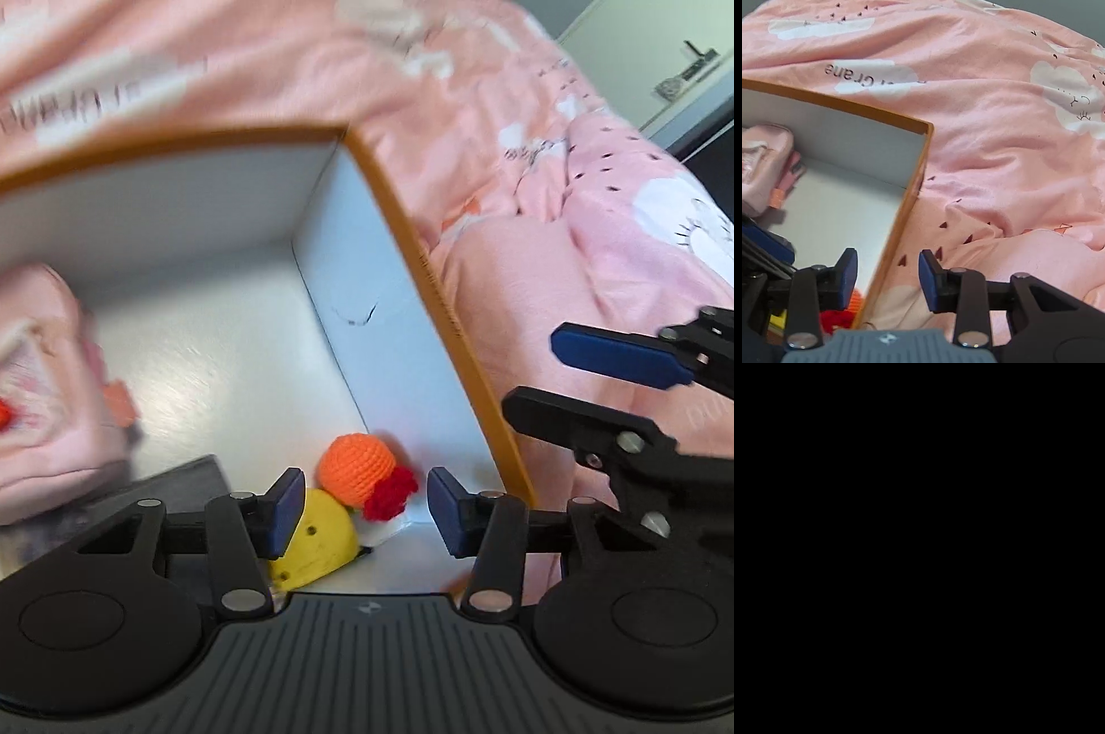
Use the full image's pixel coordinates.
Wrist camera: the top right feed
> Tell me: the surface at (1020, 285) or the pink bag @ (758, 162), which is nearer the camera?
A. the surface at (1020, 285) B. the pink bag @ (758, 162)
A
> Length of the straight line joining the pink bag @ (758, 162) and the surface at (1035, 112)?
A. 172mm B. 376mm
B
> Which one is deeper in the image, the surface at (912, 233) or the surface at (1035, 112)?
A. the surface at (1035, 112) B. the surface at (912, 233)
A
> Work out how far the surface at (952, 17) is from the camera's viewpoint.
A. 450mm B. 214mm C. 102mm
A
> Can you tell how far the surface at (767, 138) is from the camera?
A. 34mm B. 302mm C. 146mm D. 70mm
B
